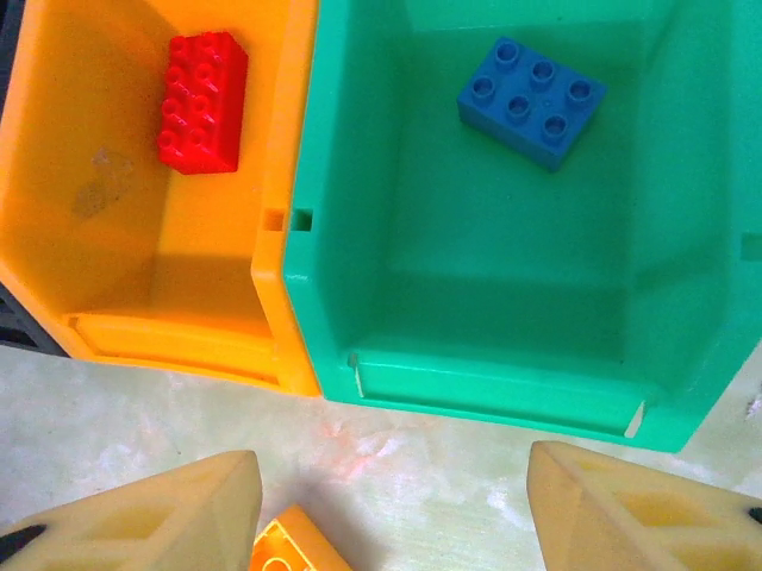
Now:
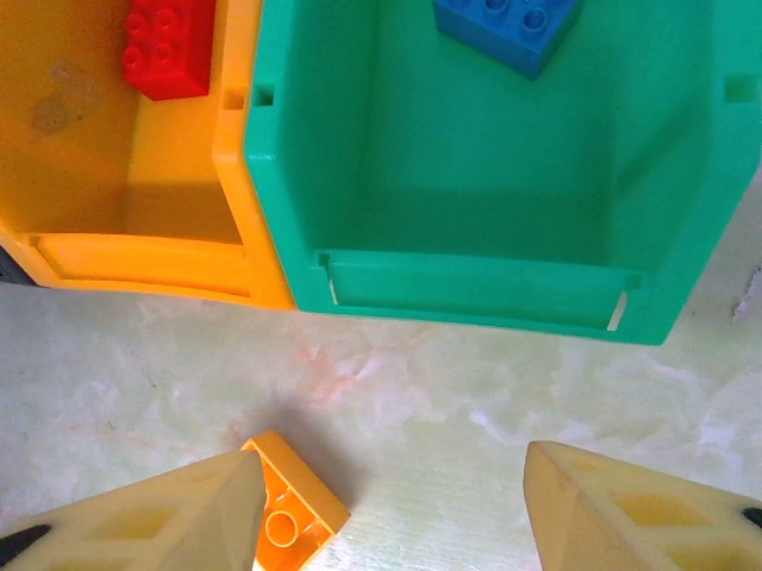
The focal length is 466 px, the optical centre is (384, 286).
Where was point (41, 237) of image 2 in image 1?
[78, 317]
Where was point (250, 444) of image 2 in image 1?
[274, 523]
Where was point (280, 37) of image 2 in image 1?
[318, 163]
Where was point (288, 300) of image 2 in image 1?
[315, 390]
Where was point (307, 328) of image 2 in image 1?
[330, 405]
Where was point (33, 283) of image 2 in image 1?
[67, 355]
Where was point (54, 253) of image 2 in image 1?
[90, 333]
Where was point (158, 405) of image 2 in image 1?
hidden
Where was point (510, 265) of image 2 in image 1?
[532, 375]
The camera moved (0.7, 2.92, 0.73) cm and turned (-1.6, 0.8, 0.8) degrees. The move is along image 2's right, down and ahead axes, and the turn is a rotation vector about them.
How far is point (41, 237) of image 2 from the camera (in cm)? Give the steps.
Match in image 1: (78, 317)
Lens distortion: small
Corrected for the turn = (78, 317) rotated by (1.6, -0.8, -0.8) degrees = (69, 309)
Shift in y = 309 - 237 = 72 px
Pixels from centre = 309 - 286 = 23 px
Depth = (focal length × move down - pixels from centre × move ahead) / shift = (466 × 2.92 - 23 × 0.73) / 72 = (1360.72 - 16.79) / 72 = 1343.93 / 72 = 18.7 cm
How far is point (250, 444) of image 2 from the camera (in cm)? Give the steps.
Match in image 1: (274, 523)
Lens distortion: small
Corrected for the turn = (274, 523) rotated by (1.6, -0.8, -0.8) degrees = (272, 509)
Shift in y = 509 - 444 = 65 px
Pixels from centre = 509 - 286 = 223 px
Depth = (focal length × move down - pixels from centre × move ahead) / shift = (466 × 2.92 - 223 × 0.73) / 65 = (1360.72 - 162.79) / 65 = 1197.93 / 65 = 18.4 cm
